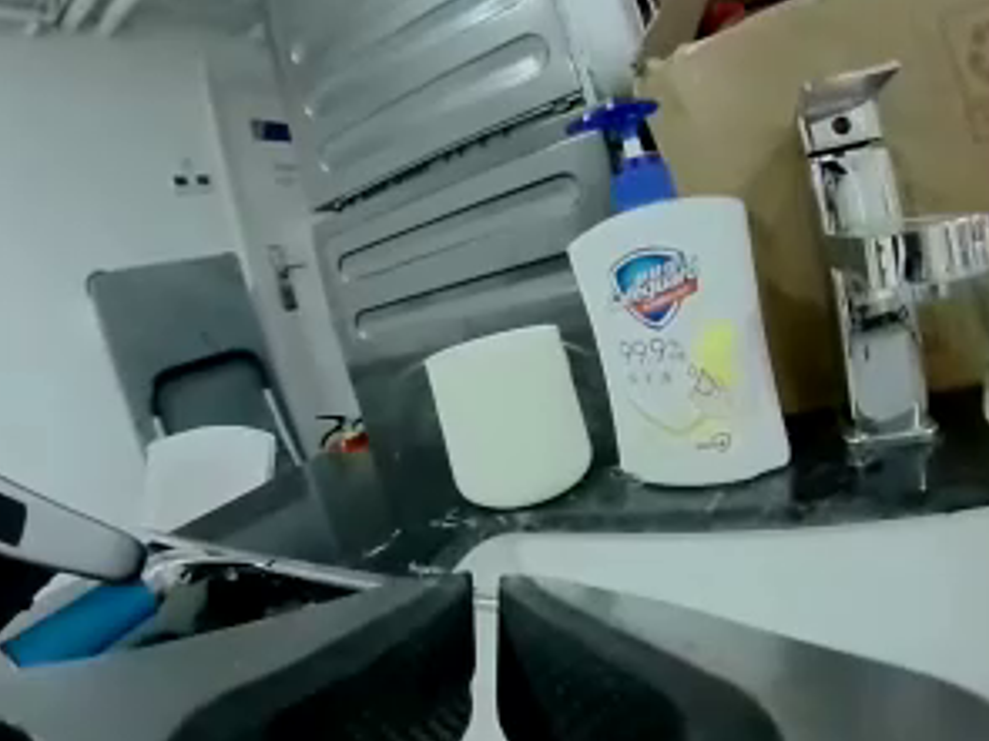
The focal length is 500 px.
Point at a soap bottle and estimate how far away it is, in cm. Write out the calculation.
Position in the image: (678, 343)
Edges: (589, 308), (754, 277)
Size in the image = sqrt((754 - 589)^2 + (308 - 277)^2) = 168 px
Real size ≈ 8.4 cm
Depth = focal length * real size / size in the image = 500 * 8.4 / 168 = 25.0 cm
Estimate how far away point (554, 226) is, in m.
0.625
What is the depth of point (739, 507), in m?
0.226
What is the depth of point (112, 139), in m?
1.861
